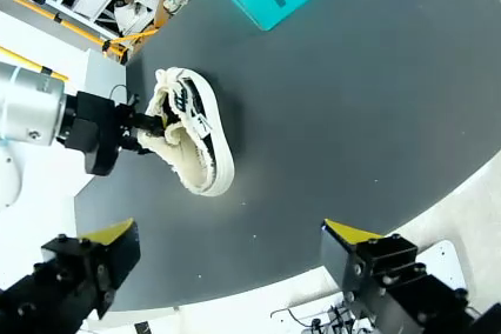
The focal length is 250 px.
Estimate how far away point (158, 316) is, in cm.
119.1
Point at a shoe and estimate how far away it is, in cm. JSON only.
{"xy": [195, 142], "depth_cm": 36.1}
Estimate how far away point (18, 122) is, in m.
0.22
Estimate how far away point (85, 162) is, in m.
0.31
